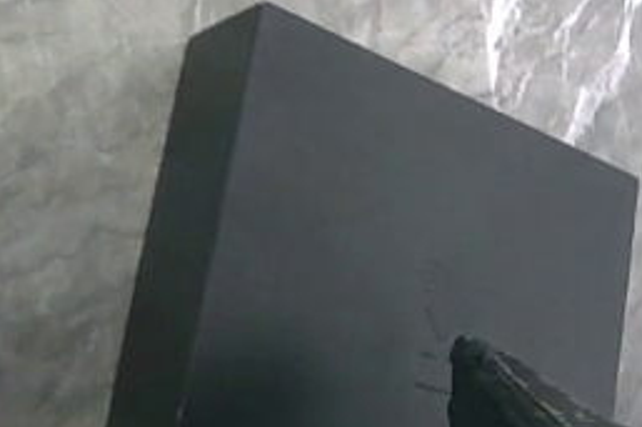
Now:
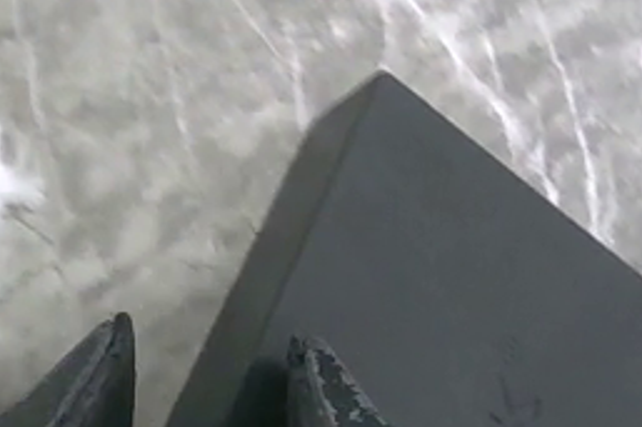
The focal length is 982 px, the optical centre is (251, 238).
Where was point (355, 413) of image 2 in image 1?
on the gripper
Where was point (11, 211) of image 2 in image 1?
out of view
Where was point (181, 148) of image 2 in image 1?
out of view
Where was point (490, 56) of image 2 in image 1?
out of view
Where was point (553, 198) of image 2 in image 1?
out of view
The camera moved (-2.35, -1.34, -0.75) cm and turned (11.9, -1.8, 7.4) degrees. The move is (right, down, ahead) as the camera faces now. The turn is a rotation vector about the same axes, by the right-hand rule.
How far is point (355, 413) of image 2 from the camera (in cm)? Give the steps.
Match in image 1: it moves with the camera, so can't triangulate
Estimated depth: about 10.8 cm
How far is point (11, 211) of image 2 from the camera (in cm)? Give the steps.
Match in image 1: out of view, so can't triangulate
Estimated depth: about 16.6 cm
